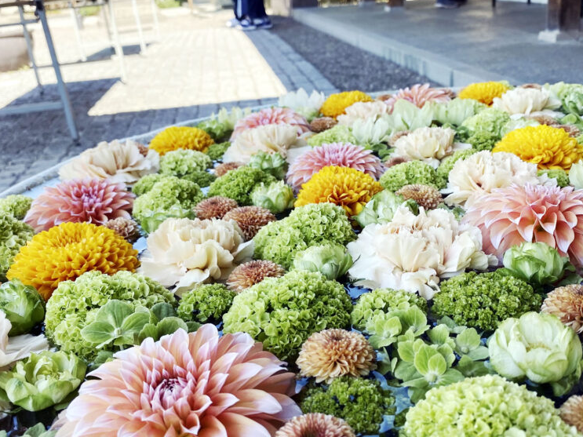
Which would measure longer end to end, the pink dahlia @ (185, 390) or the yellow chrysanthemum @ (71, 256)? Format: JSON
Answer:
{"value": "pink dahlia"}
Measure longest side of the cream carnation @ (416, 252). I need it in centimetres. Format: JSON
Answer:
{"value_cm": 8.0}
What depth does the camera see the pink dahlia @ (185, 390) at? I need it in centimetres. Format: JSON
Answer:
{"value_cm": 36.0}
